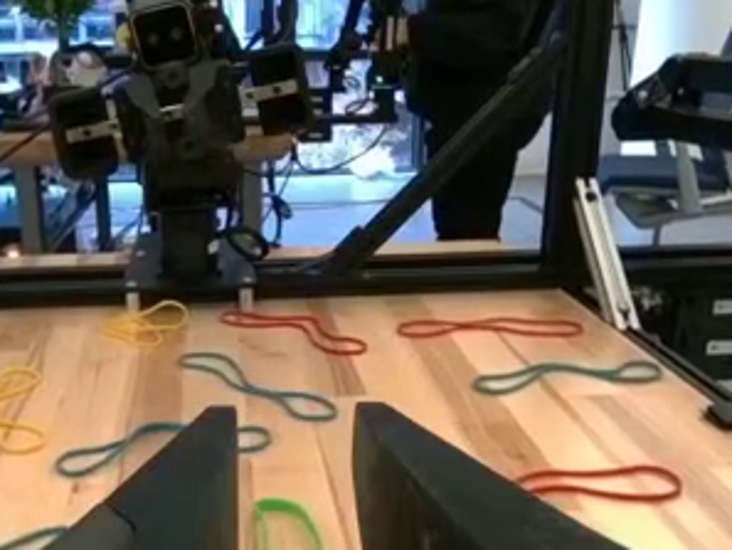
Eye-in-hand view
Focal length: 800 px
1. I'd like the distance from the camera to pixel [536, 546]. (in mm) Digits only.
70
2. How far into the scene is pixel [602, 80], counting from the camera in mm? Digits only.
775
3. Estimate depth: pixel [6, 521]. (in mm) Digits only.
403
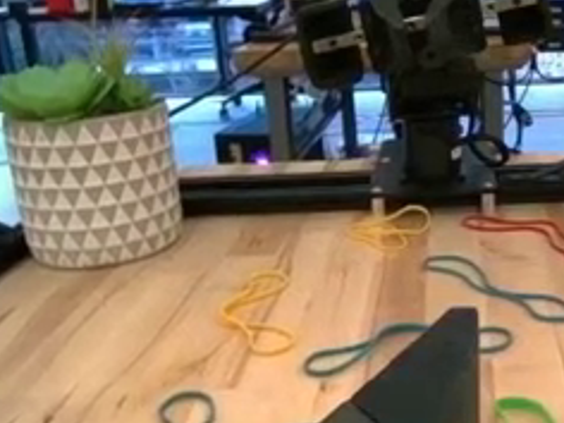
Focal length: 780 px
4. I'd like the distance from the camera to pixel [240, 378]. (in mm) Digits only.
496
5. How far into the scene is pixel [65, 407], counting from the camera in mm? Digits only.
497
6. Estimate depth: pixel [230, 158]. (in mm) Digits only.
2918
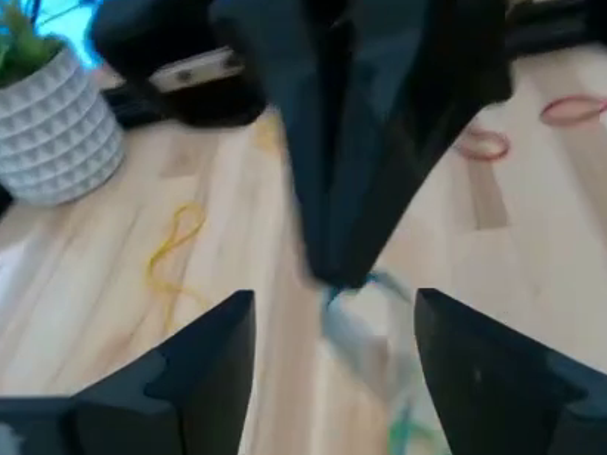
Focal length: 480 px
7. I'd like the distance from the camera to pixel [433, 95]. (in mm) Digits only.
119
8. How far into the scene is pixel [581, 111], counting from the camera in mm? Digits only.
398
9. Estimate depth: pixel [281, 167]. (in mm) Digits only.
443
